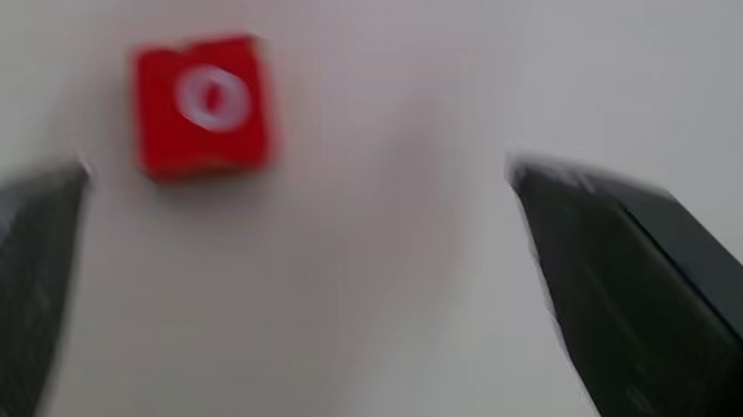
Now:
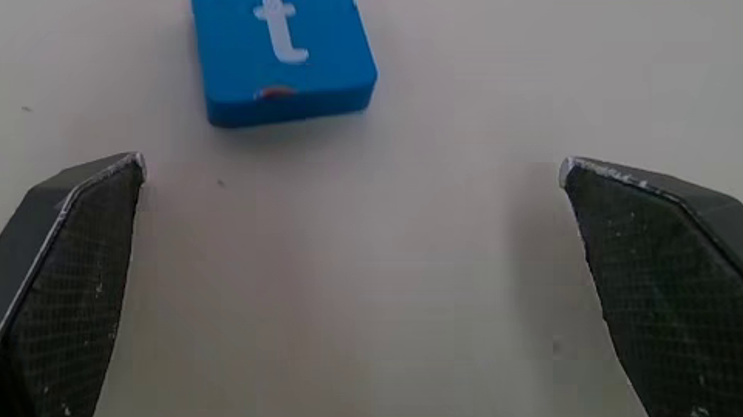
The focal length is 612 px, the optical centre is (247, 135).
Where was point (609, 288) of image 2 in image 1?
on the gripper
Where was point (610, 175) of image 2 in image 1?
on the gripper
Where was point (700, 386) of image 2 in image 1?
on the gripper
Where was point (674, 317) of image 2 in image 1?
on the gripper
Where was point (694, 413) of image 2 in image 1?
on the gripper
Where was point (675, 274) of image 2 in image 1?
on the gripper
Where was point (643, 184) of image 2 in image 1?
on the gripper
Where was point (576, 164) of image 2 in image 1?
on the gripper
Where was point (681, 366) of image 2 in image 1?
on the gripper
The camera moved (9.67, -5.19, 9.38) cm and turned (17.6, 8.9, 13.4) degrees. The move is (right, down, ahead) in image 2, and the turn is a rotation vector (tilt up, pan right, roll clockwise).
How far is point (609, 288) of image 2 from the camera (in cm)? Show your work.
In image 1: it moves with the camera, so can't triangulate
Estimated depth ≈ 8.3 cm
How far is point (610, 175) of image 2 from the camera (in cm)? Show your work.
In image 1: it moves with the camera, so can't triangulate
Estimated depth ≈ 8.3 cm
